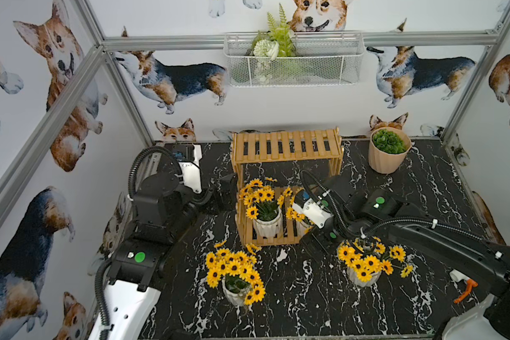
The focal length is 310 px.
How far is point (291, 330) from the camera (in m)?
0.81
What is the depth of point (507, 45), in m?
0.94
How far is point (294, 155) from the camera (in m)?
0.82
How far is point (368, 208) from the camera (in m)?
0.55
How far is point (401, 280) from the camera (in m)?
0.89
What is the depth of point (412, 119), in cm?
122.2
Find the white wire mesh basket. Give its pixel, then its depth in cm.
(330, 58), 86.0 cm
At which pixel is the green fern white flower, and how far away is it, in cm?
(278, 41), 83.5 cm
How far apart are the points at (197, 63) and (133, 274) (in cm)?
76.2
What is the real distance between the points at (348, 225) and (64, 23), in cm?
86.6
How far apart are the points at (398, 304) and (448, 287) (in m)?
0.16
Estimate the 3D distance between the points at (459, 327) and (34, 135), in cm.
95.9
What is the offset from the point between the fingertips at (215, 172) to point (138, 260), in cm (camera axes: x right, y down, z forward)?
-6.1, 12.5, -22.8
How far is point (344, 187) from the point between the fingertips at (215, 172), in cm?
28.3
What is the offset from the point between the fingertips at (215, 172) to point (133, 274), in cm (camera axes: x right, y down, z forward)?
-6.4, 14.3, -23.9
